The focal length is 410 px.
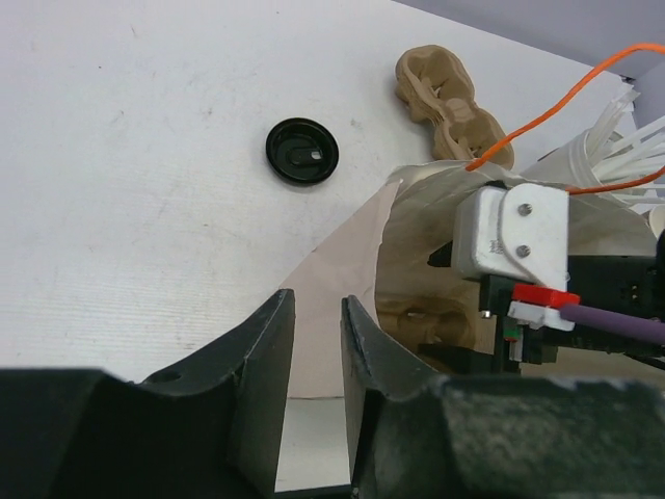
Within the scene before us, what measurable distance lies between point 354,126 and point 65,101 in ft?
1.131

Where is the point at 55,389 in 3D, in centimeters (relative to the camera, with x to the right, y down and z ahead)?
(-2.2, 1.1, 3.3)

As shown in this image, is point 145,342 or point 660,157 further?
point 660,157

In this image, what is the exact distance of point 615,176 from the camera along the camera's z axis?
0.510 metres

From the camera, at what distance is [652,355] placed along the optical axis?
0.216 m

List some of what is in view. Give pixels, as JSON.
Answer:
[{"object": "orange wire", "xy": [546, 115]}]

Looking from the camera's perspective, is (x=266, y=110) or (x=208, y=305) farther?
(x=266, y=110)

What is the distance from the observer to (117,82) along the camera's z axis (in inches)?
18.32

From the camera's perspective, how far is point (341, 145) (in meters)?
0.547

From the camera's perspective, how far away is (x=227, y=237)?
1.489 ft

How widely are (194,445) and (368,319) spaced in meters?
0.066

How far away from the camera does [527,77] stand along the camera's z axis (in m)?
0.732

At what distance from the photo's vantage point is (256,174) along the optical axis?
490 mm

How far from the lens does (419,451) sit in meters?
0.037

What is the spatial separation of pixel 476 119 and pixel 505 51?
0.258 m

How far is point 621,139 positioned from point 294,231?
1.395ft

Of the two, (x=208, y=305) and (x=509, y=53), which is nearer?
(x=208, y=305)

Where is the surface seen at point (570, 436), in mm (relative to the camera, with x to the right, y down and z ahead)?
(18, 14, 30)
